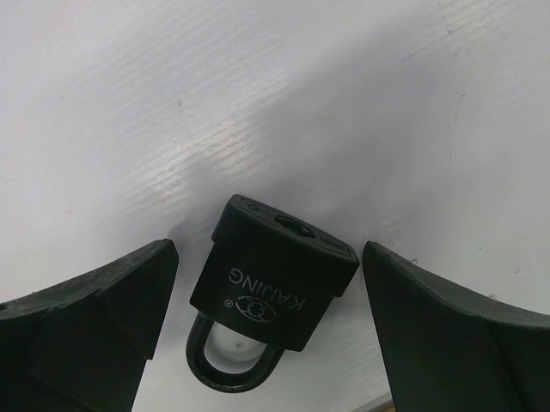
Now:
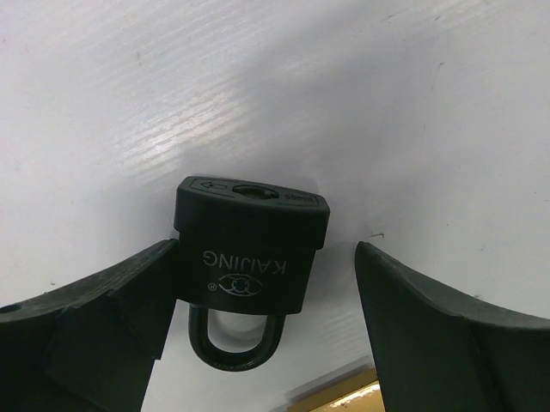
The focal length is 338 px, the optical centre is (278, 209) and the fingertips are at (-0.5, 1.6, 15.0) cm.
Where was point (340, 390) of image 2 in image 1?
out of view
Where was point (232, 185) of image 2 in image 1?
[274, 214]
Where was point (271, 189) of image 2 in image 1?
[307, 227]
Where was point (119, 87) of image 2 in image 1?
[162, 133]
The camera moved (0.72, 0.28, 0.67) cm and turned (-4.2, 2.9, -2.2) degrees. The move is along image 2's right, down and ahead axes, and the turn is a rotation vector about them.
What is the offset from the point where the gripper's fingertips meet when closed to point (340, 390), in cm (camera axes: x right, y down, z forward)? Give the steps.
In image 1: out of view, so can't triangulate
Depth ~ 16.5 cm
Right of the camera = (x - centre x) * depth / focal length = (340 - 278) * 16.5 / 338 = 3.0 cm
Down from the camera = (y - centre y) * depth / focal length = (390 - 209) * 16.5 / 338 = 8.8 cm
Offset = (right, down, depth) - fingertips = (3.0, 8.8, 16.5) - (-0.5, 1.6, 15.0) = (3.5, 7.2, 1.5) cm
Between the fingers? no
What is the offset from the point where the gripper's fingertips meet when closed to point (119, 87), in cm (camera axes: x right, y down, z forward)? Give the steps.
In image 1: (162, 133)
Lens distortion: small
Without the rotation = (162, 133) rotated by (4.2, -2.9, 2.2) degrees = (144, 100)
Shift in x = 144 - 119 = 25 px
Pixels from centre = 144 - 278 = -134 px
Depth = (focal length * move right - pixels from centre * move ahead) / shift = (338 * 0.72 - (-134) * 0.67) / 25 = (243.36 - (-89.78)) / 25 = 333.14 / 25 = 13.3 cm
Right of the camera = (x - centre x) * depth / focal length = (119 - 278) * 13.3 / 338 = -6.3 cm
Down from the camera = (y - centre y) * depth / focal length = (87 - 209) * 13.3 / 338 = -4.8 cm
Offset = (right, down, depth) - fingertips = (-6.3, -4.8, 13.3) - (-0.5, 1.6, 15.0) = (-5.8, -6.4, -1.7) cm
Between the fingers? no
